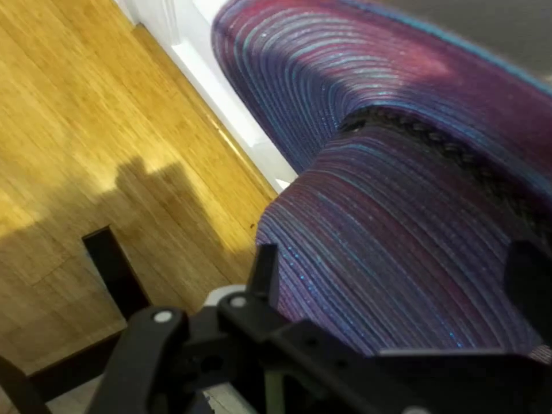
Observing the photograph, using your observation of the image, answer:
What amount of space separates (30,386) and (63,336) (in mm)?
889

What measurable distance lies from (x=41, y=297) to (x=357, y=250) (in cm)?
132.0

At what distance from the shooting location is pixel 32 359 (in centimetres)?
129.5

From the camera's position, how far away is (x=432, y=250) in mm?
177

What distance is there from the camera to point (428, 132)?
0.198 metres

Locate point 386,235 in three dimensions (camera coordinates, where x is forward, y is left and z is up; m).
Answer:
(0.186, -0.050, -0.013)

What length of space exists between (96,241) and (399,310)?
1.104 meters

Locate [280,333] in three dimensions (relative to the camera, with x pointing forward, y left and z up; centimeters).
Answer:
(9.4, -0.1, -2.8)

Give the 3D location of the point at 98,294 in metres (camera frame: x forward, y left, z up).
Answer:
(1.306, 0.525, -0.259)

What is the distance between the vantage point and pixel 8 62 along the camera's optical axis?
117.7cm

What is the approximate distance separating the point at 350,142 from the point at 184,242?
1168 mm

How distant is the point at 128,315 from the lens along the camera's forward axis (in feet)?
3.909

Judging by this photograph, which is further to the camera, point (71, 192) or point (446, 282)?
point (71, 192)

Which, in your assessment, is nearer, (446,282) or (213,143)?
(446,282)

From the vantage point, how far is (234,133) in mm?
1248

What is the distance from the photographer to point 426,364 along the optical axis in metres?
0.089

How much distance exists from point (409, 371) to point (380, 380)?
0.57 inches

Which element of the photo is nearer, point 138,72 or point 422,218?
point 422,218

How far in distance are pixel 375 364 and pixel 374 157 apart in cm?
14.1

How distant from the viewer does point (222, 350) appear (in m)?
0.115

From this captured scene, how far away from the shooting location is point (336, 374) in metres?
0.080
